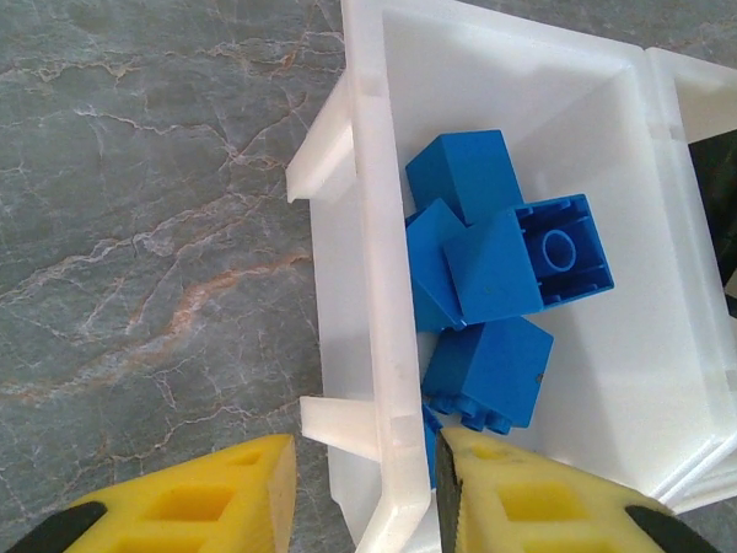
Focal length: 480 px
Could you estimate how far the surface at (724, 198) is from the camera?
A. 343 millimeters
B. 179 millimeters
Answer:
B
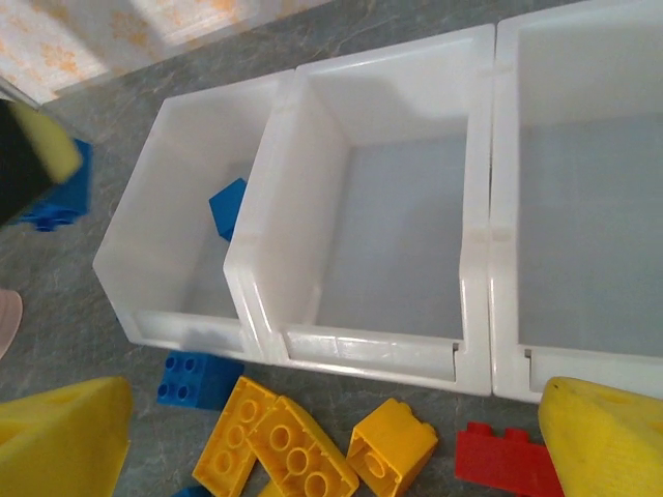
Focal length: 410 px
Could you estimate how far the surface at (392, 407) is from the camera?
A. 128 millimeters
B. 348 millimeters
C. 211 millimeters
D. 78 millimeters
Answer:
C
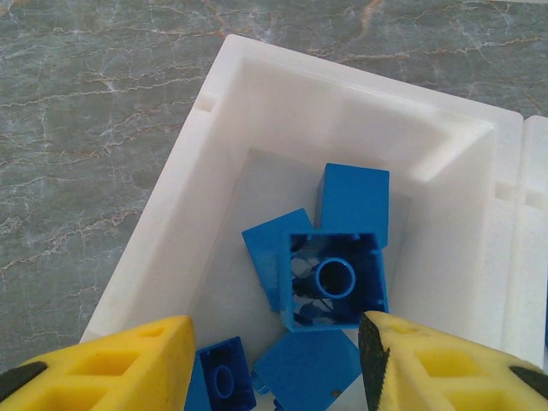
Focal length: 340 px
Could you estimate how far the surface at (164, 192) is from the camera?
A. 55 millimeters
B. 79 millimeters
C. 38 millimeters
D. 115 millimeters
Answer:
D
